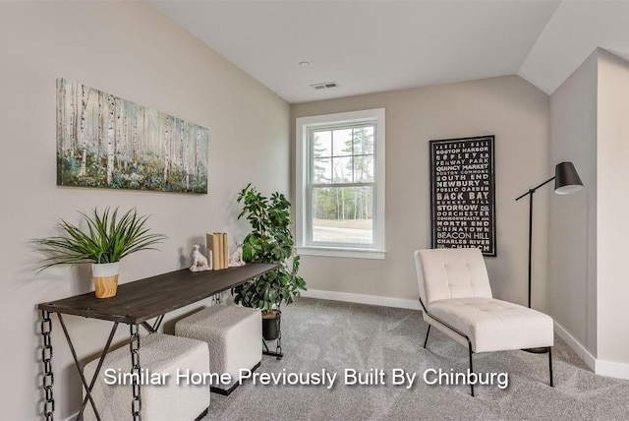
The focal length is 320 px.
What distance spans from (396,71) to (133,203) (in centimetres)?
265

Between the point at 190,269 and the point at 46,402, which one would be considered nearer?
the point at 46,402

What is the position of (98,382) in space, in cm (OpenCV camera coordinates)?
(-105, 84, 157)

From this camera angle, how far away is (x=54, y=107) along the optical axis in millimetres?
1629

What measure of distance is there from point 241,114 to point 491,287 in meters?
3.13

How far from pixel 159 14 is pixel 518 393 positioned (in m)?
3.47

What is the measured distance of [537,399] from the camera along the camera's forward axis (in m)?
1.96

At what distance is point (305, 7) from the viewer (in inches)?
86.4

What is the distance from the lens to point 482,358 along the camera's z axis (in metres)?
2.47

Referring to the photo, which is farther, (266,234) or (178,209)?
(266,234)

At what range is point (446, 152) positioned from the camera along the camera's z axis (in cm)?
352

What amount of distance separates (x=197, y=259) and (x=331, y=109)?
2574mm

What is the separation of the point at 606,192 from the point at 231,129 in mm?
3010

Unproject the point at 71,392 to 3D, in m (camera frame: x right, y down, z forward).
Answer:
(-1.29, 0.97, 1.71)

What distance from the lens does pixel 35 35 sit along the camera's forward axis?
5.16ft

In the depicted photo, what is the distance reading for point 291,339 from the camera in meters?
2.81

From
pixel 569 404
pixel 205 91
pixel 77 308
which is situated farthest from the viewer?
pixel 205 91

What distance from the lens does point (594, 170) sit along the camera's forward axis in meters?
2.31

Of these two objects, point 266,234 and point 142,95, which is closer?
point 142,95

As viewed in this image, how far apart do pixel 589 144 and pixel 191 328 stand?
123 inches

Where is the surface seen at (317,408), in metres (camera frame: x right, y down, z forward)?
(0.02, 1.16, 1.88)

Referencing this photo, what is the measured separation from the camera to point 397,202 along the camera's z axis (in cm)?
375

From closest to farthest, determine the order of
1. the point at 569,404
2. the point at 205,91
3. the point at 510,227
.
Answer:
1. the point at 569,404
2. the point at 205,91
3. the point at 510,227
